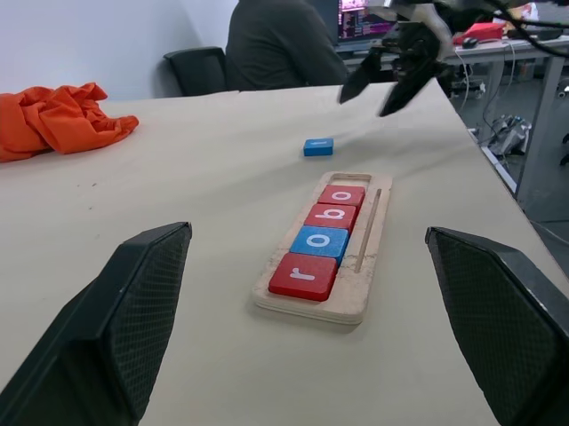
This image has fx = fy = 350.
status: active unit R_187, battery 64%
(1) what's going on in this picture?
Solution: a wooden tray of lettered red and blue blocks sits on a pale table between two dark gripper fingers, with another blue block, an orange cloth and a person in the background.
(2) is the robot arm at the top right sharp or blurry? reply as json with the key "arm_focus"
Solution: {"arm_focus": "blurry"}
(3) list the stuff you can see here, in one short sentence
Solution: there's a wooden tray with lettered blocks, a loose blue block, an orange cloth, dark gripper fingers, a blurry robot arm, a person and a screen.
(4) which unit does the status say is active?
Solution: R_187
(5) How far is the seated person at (280, 44) to pixel (185, 94), in millimeters? Roughly is fine. Don't use digits.
Solution: three hundred thirty millimetres
